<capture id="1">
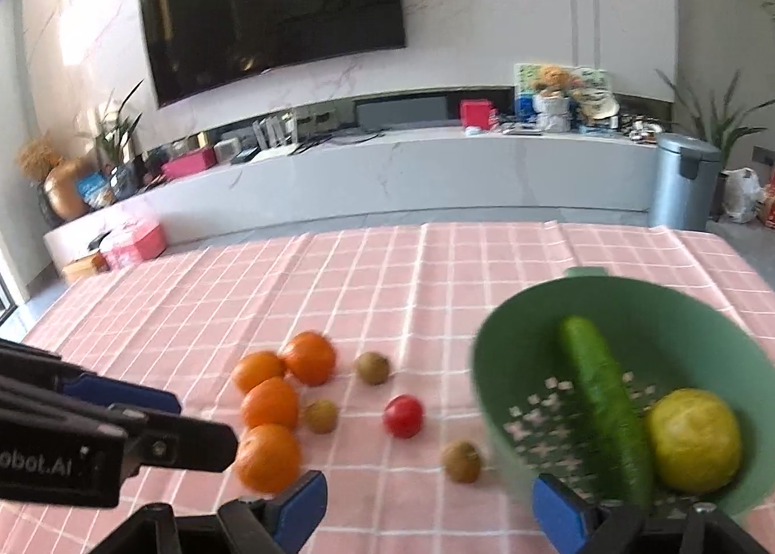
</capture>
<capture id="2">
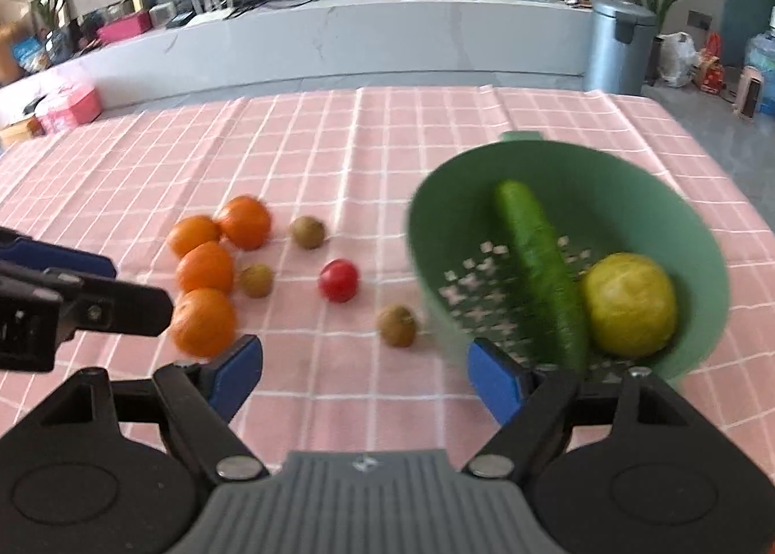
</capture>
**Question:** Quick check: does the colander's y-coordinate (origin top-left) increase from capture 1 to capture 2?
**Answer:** No

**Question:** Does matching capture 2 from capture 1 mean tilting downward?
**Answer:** Yes

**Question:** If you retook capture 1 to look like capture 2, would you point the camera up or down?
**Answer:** Down

